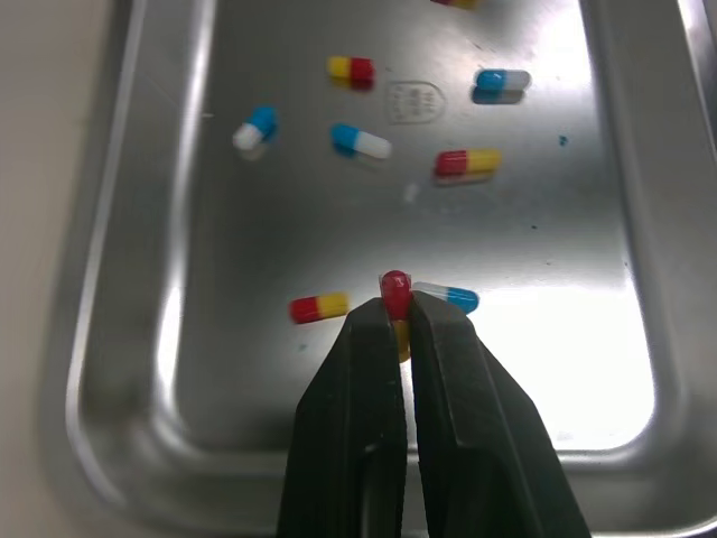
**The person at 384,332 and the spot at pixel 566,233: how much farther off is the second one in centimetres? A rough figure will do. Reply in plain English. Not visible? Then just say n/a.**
n/a

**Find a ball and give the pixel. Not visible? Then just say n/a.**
n/a

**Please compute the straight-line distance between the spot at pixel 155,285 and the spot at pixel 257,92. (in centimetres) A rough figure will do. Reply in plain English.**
A straight line from the spot at pixel 155,285 to the spot at pixel 257,92 would be 8 centimetres long.

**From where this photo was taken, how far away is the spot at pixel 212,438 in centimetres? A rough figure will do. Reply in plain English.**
The camera sees the spot at pixel 212,438 at a depth of 14 centimetres.

